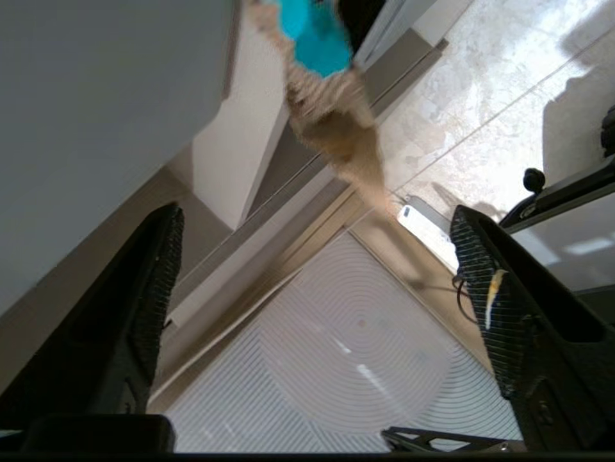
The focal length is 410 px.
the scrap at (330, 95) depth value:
14.5 cm
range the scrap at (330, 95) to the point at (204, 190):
31.6 cm
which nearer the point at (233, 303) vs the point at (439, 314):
the point at (233, 303)
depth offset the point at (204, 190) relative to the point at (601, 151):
-16.3 cm
